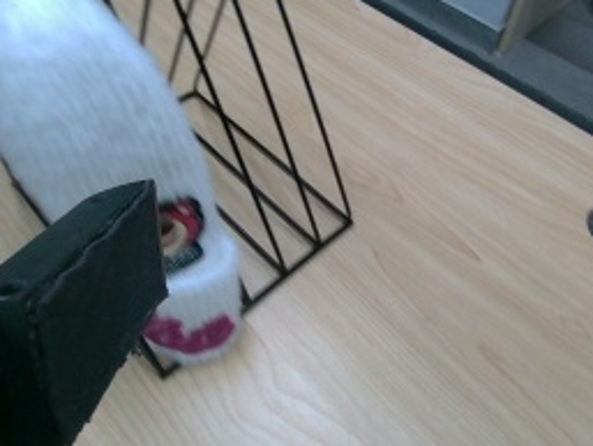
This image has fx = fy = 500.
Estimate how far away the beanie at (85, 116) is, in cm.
18.3
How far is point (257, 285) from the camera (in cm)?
32.6
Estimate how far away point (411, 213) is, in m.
0.375
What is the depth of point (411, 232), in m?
0.364
